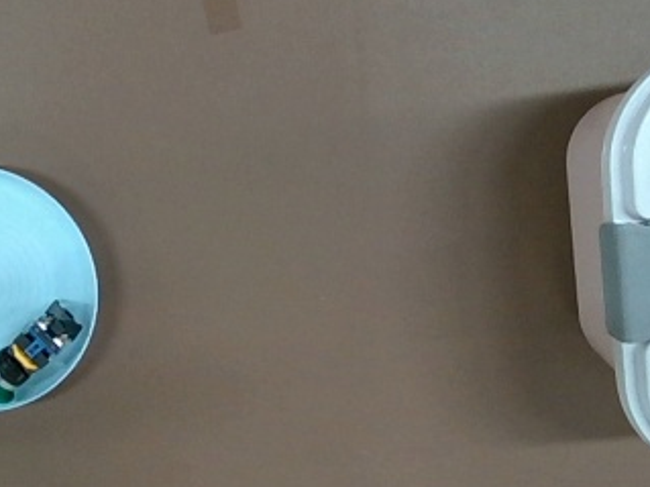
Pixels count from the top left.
depth of pixel (235, 94) around 561 millimetres
Give an estimate of the distance between pixel (530, 363) and pixel (386, 265). around 129 millimetres
Camera distance of pixel (280, 337)? around 589 millimetres
